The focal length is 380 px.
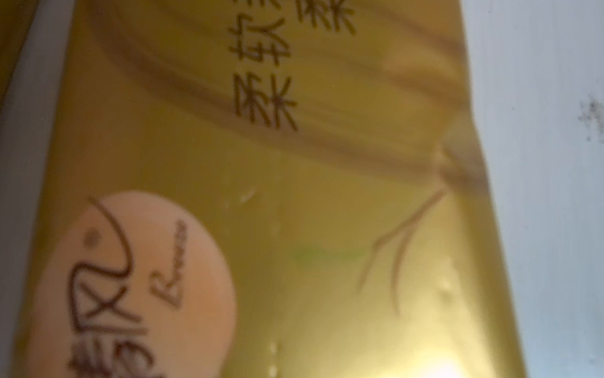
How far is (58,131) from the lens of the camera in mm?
63

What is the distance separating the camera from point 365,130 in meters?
0.065

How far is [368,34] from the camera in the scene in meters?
0.069

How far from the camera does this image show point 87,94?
0.206ft

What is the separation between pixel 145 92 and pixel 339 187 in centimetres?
3.5

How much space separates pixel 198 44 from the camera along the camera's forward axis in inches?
2.51

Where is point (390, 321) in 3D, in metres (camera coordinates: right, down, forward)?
(0.013, 0.018, 0.060)

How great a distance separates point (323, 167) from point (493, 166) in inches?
4.29

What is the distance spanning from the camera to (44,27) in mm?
143

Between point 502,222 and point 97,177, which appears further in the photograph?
point 502,222

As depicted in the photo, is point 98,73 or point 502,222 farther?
point 502,222

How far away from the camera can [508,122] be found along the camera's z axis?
0.152 metres

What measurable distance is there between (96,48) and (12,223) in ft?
0.314

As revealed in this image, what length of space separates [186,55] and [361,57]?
0.101 ft

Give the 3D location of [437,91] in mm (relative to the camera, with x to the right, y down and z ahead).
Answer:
(24, -17, 70)

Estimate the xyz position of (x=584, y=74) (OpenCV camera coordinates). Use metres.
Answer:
(0.113, -0.043, 0.160)

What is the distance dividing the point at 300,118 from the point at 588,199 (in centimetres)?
13.5

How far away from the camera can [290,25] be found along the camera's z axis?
6.7cm

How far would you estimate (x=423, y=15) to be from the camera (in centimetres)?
7.3

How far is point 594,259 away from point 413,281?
0.384 feet
